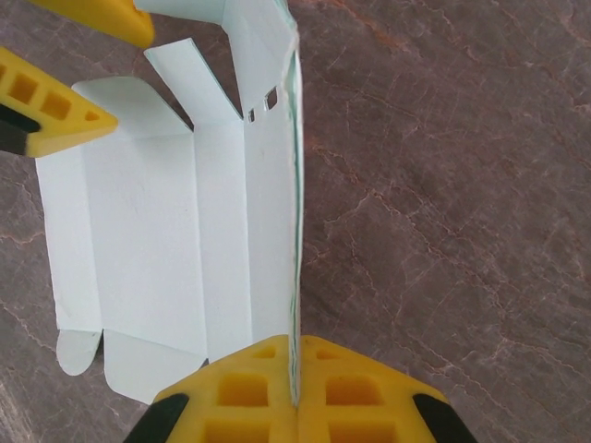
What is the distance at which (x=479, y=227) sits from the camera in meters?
0.266

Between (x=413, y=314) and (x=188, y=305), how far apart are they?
160mm

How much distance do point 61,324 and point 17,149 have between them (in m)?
0.180

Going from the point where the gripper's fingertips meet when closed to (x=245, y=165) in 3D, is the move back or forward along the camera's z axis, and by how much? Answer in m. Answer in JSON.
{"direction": "forward", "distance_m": 0.109}

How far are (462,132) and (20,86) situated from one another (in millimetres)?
264

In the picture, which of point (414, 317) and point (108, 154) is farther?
point (414, 317)

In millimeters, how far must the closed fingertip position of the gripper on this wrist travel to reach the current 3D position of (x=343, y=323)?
184

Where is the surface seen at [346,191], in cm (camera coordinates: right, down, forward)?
(3.6, -2.0, 27.2)

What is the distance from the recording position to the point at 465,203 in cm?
26.7

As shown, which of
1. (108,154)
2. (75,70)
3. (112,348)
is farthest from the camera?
(75,70)

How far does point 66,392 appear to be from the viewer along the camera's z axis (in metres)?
0.277

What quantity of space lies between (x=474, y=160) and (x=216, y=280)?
204 millimetres

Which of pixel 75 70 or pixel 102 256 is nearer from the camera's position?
pixel 102 256

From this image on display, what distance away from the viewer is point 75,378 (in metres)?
0.277

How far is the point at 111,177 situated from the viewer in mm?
237

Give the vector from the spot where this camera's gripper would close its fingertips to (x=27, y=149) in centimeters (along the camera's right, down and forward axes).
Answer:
(-11.3, -6.4, 5.5)

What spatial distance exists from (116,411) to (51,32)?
0.302 metres

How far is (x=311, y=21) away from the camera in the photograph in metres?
0.276

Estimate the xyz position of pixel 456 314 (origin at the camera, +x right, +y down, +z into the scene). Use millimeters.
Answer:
(116, 71, 266)

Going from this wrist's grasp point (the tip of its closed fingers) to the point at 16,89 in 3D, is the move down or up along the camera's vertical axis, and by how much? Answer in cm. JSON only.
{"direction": "up", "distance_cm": 8.4}

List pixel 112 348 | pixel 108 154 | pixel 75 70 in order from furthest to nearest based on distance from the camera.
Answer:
pixel 75 70, pixel 112 348, pixel 108 154

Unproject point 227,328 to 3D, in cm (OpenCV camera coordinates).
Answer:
(-4.3, 6.6, 21.6)

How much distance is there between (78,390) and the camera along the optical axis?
27.7 centimetres

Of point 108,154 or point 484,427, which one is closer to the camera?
point 108,154

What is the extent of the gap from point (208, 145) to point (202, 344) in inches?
4.94

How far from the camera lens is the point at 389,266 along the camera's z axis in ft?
0.882

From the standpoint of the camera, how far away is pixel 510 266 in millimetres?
265
